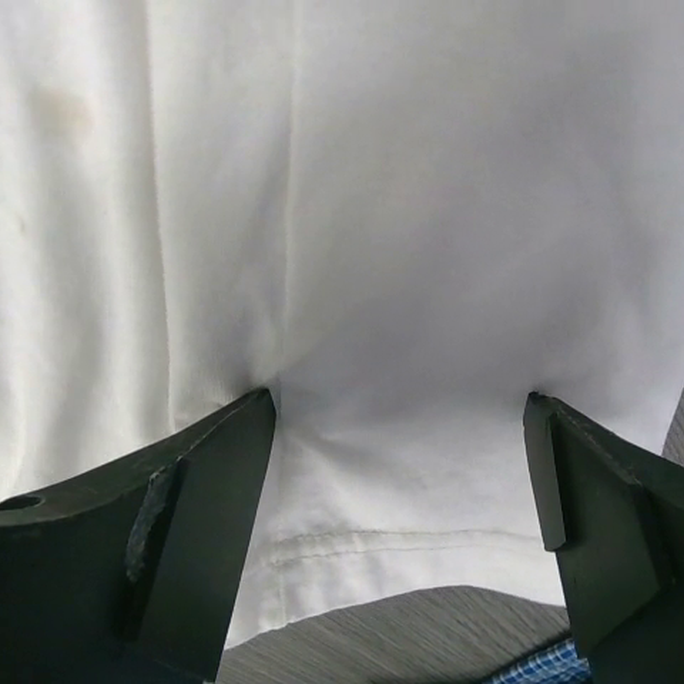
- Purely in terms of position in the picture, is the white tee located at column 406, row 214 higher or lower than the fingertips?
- Higher.
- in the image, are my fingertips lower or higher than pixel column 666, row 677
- Higher.
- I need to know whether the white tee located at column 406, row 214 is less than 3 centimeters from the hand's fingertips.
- No.
